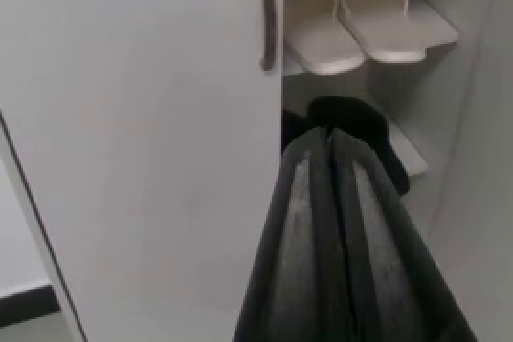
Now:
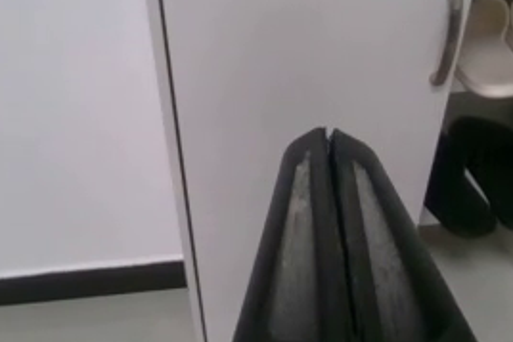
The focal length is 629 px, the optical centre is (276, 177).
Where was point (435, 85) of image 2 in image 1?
[266, 69]
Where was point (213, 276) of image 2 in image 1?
[84, 289]
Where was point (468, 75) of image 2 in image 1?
[303, 56]
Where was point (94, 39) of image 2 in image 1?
out of view
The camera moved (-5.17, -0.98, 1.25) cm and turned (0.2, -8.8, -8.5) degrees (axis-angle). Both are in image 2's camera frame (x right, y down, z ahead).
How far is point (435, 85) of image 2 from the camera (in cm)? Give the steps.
Match in image 1: (266, 69)
Lens distortion: small
Without the rotation = (266, 69) rotated by (-0.2, 8.8, 8.5) degrees = (379, 77)
Disparity in x = 379 - 435 = -56 px
Pixels from centre = 379 - 276 = 103 px
Depth = (focal length × move right - pixels from centre × move ahead) / disparity = (629 × (-5.17) - 103 × 1.25) / (-56) = (-3251.93 - 128.75) / (-56) = -3380.68 / (-56) = 60.4 cm
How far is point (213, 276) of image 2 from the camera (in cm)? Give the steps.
Match in image 1: (84, 289)
Lens distortion: small
Without the rotation = (84, 289) rotated by (-0.2, 8.8, 8.5) degrees = (171, 266)
Disparity in x = 171 - 213 = -42 px
Pixels from centre = 171 - 276 = -105 px
Depth = (focal length × move right - pixels from centre × move ahead) / disparity = (629 × (-5.17) - (-105) × 1.25) / (-42) = (-3251.93 - (-131.25)) / (-42) = -3120.68 / (-42) = 74.3 cm
